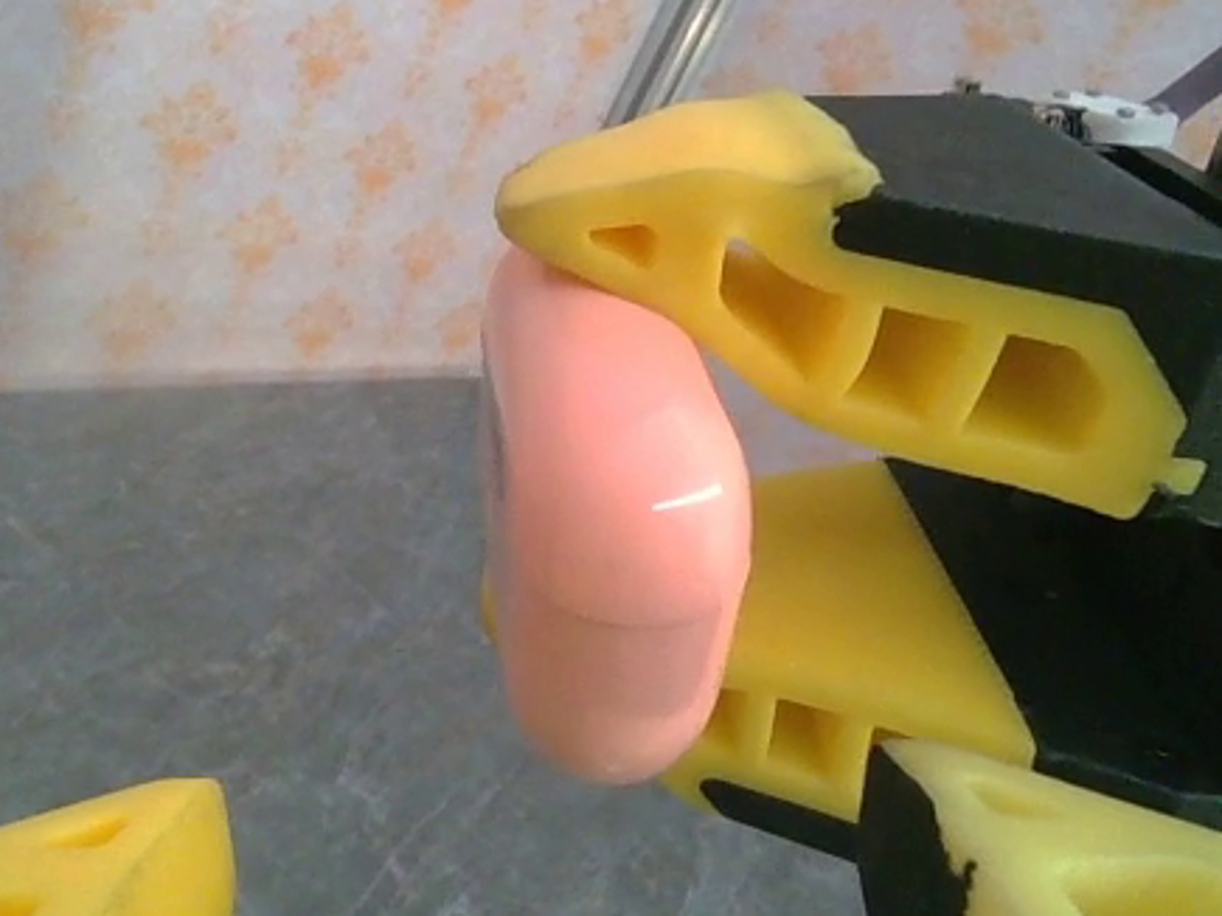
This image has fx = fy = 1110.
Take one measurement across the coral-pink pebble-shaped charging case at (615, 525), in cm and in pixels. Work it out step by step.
Actual span ≈ 4.5 cm
Opposite edges: (615, 299), (615, 782)
Apparent span = 782 − 299 = 483 px
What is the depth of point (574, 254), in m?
0.11
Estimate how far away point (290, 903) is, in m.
0.42
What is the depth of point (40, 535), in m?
0.52
